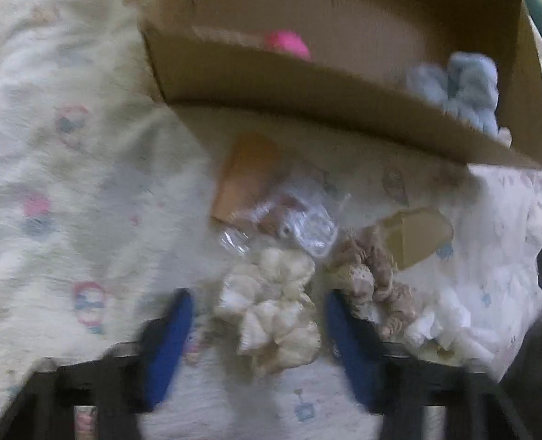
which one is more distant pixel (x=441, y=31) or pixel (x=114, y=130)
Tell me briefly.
Pixel (x=441, y=31) is further.
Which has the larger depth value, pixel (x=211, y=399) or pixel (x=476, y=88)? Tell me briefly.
Pixel (x=476, y=88) is the farther one.
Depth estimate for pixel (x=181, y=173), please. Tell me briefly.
Approximately 13.5 cm.
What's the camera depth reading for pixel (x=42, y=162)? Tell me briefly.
Roughly 11.7 cm.
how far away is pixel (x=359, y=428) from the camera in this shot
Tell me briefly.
Roughly 12.5 cm.
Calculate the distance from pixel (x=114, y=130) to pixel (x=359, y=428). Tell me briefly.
Around 20.8 cm, point to point.
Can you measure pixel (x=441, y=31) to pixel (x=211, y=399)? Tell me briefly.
Close to 36.4 cm.
